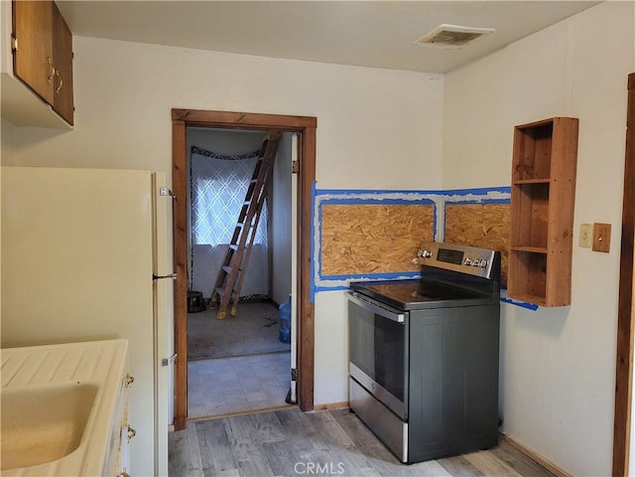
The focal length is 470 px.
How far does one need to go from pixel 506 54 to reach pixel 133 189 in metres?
2.24

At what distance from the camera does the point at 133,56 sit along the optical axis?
2.75 metres

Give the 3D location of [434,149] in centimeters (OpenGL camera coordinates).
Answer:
(85, 65, -340)

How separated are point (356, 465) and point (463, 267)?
1.31m

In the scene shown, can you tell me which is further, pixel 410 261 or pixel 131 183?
pixel 410 261

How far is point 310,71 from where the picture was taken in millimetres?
3078

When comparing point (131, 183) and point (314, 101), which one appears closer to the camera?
point (131, 183)

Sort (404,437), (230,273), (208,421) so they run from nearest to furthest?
(404,437) < (208,421) < (230,273)

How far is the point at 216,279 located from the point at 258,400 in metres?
3.30

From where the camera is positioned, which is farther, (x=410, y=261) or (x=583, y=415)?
(x=410, y=261)

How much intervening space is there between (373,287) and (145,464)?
1.61 meters

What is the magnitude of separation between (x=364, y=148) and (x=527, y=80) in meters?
1.08

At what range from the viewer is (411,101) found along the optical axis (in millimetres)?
3324

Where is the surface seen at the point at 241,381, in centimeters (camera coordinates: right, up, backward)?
(-60, -113, -370)

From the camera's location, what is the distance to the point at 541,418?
255cm

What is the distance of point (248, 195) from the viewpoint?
6.01 m

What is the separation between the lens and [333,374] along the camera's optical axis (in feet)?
10.7

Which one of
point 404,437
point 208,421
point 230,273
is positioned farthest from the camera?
point 230,273

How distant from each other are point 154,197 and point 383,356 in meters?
1.56

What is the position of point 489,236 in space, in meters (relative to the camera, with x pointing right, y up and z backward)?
(1.07, 0.02, -2.90)

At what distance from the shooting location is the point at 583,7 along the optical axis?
2215mm

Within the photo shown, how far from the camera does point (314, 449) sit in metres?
2.70

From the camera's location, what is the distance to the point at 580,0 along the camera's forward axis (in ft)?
7.04
